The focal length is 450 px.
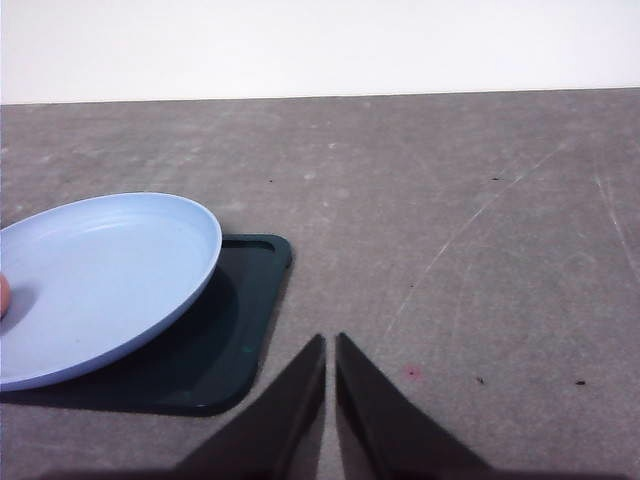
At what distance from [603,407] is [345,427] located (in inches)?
7.88

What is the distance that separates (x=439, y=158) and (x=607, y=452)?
0.34 m

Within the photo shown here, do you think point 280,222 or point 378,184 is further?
point 378,184

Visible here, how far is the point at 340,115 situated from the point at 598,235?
1.216 ft

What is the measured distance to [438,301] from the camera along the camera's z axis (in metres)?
0.30

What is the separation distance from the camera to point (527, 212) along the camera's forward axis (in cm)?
39.1

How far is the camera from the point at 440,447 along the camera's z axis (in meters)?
0.07

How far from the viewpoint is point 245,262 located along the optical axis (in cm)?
34.5

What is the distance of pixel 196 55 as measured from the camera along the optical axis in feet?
2.22

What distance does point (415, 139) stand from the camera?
54.1cm

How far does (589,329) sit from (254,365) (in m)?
0.20

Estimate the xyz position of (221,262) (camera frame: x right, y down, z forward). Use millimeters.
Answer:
(-82, 18, 346)

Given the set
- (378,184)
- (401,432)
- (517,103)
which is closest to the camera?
(401,432)

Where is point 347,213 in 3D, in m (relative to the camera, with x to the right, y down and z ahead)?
(0.017, -0.023, 0.405)

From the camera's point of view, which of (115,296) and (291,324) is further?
(115,296)

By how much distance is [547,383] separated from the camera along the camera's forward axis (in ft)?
0.81

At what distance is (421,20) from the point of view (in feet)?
2.05

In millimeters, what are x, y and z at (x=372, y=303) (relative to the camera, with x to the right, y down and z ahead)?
(30, 44, 306)

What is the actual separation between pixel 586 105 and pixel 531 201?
294mm

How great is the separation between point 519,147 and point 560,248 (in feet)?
0.64

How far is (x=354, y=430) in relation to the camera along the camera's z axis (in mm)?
84

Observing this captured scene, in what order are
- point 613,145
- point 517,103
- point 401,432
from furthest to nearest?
point 517,103
point 613,145
point 401,432
